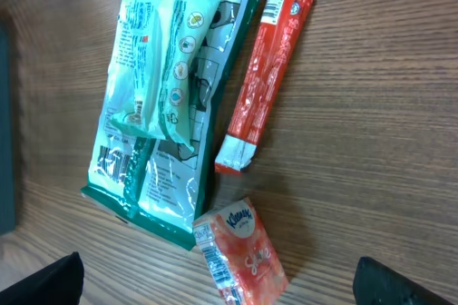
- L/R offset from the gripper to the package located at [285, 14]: Right 4.4 centimeters
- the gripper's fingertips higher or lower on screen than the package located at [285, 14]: Lower
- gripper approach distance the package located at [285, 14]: 15.0 centimeters
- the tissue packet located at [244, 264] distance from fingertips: 10.2 centimeters
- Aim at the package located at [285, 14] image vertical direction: Up
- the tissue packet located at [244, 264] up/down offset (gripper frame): Down 6.8 centimeters
